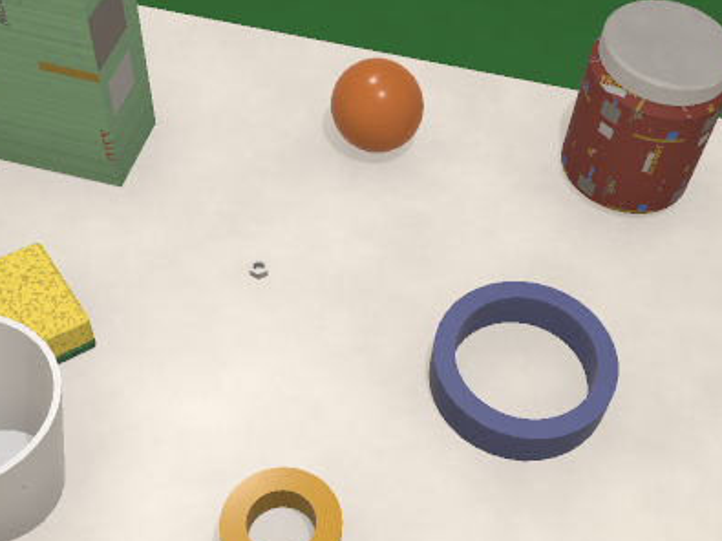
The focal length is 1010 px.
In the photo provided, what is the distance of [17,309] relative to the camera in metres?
0.521

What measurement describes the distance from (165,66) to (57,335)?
231mm

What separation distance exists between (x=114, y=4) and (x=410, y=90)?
171 millimetres

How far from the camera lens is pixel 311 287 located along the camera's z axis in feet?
1.874

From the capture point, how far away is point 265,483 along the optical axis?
0.476 m

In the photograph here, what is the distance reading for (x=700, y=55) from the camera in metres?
0.552

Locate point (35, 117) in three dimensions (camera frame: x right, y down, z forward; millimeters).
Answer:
(-179, -84, 580)

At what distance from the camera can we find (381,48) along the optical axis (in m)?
2.006

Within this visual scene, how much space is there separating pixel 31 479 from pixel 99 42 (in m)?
0.227

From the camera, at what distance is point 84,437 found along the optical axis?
20.00 inches

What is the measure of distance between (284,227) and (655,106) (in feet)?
0.727

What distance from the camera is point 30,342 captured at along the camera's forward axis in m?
0.450

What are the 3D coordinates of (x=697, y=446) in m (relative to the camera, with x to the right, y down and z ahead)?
(0.178, 0.093, 0.520)

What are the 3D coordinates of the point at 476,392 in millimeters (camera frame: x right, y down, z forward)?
(61, 65, 534)

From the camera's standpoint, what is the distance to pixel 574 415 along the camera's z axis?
1.641ft

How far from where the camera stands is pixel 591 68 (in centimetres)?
57.1
